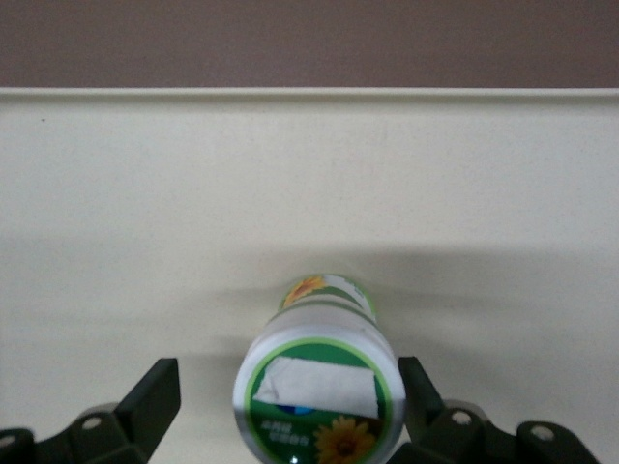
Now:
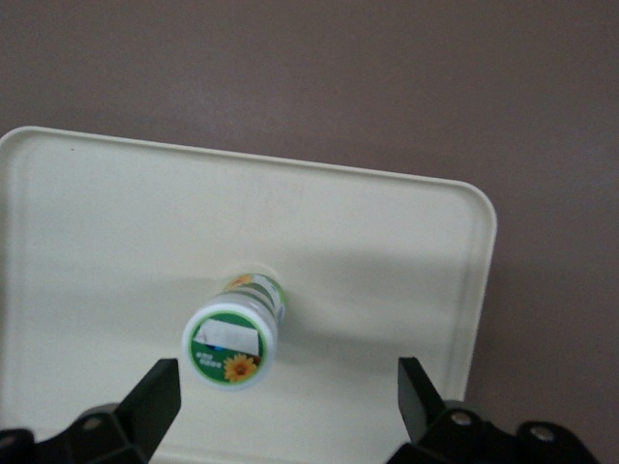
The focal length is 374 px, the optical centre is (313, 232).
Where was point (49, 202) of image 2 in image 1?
[19, 200]
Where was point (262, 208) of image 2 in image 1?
[327, 172]
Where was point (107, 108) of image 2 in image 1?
[86, 53]
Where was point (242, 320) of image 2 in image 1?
[341, 353]
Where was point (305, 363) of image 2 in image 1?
hidden
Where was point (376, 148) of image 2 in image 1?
[494, 59]
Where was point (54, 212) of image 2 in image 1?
[27, 213]
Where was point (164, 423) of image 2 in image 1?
on the gripper
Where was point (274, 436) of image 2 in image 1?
out of view
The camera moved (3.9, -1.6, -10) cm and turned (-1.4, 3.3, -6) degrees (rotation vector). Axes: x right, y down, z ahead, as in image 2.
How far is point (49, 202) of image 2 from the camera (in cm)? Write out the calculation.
Match in image 1: (19, 200)
Lens distortion: small
With the camera's turn undone = (19, 200) rotated by (1.4, -3.3, 6) degrees = (-13, 156)
Disparity in x = -13 - 49 = -62 px
Pixels from centre = -13 - 313 = -326 px
Depth = (focal length * move right - pixels from centre * move ahead) / disparity = (374 * 3.9 - (-326) * (-10)) / (-62) = (1458.6 - 3260) / (-62) = -1801.4 / (-62) = 29.1 cm
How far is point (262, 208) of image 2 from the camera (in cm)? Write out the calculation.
Match in image 1: (327, 172)
Lens distortion: small
With the camera's turn undone = (327, 172) rotated by (1.4, -3.3, 6) degrees = (312, 163)
Disparity in x = 312 - 262 = 50 px
Pixels from centre = 312 - 313 = -1 px
Depth = (focal length * move right - pixels from centre * move ahead) / disparity = (374 * 3.9 - (-1) * (-10)) / 50 = (1458.6 - 10) / 50 = 1448.6 / 50 = 29.0 cm
